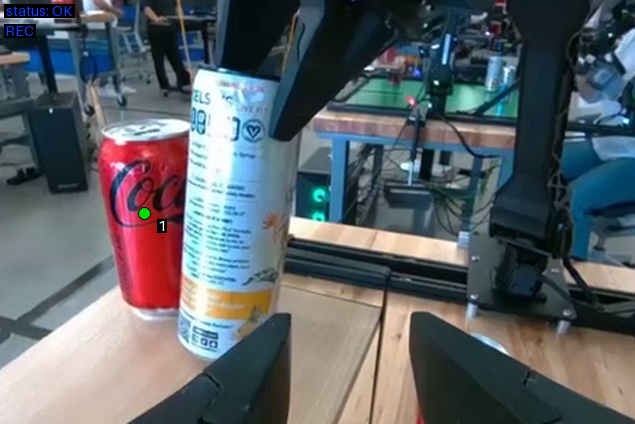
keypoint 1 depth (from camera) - 29.1 cm.
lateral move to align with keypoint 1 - Left by 11.5 cm.
